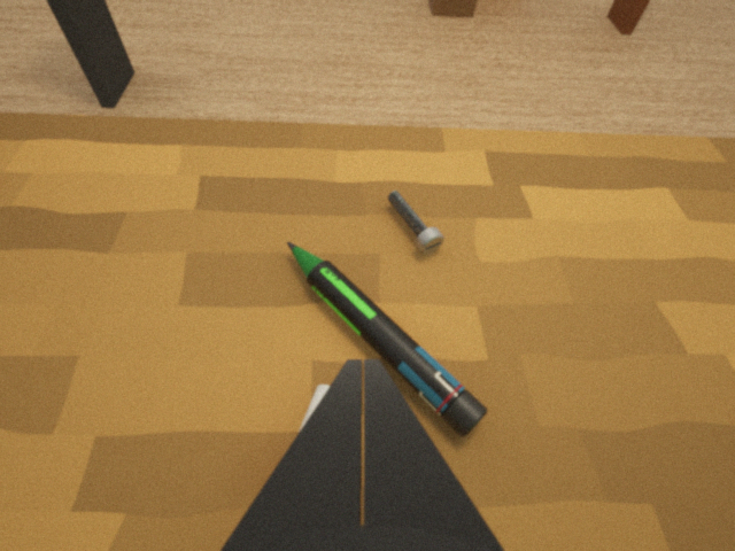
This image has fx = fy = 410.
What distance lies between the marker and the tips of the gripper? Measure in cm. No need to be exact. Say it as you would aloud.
Four centimetres.
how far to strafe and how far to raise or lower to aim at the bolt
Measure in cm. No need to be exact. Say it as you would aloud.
Three centimetres right, four centimetres up.
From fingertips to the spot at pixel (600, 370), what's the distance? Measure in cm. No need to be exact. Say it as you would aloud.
Thirteen centimetres.
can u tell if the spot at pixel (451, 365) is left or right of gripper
Right.
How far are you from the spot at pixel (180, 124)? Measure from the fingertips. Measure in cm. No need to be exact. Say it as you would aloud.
Twenty-four centimetres.
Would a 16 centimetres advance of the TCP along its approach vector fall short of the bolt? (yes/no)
No.
